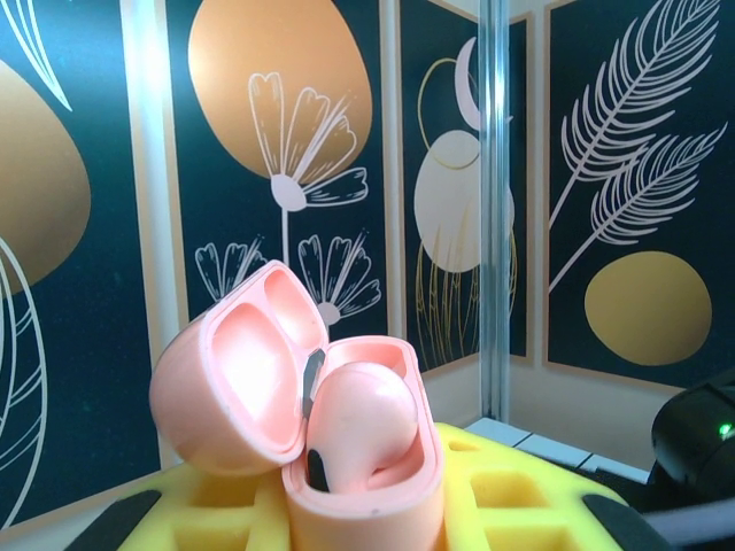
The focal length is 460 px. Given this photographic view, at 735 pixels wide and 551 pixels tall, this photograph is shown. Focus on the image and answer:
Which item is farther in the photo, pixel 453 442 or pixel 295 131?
pixel 295 131

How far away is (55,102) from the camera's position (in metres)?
0.40

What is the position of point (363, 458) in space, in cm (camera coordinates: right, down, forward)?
(0.0, 2.4, 6.1)

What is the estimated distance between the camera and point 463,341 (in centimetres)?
84.9

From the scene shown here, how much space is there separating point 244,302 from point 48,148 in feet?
1.42

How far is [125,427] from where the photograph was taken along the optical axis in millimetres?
458

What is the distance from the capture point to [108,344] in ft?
1.45

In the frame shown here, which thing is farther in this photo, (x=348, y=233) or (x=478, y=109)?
(x=478, y=109)

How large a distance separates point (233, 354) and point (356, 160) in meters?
0.60

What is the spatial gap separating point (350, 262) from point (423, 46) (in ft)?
1.23

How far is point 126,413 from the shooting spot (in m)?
0.46

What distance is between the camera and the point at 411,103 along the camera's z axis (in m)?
0.71

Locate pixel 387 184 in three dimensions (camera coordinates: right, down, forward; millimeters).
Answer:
(34, -142, 689)

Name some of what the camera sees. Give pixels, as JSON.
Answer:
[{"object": "open pink charging case", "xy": [365, 488]}]

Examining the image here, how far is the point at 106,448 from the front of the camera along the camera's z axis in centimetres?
44.7

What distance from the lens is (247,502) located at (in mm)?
66

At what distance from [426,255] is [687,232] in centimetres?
38.1

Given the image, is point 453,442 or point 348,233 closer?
point 453,442
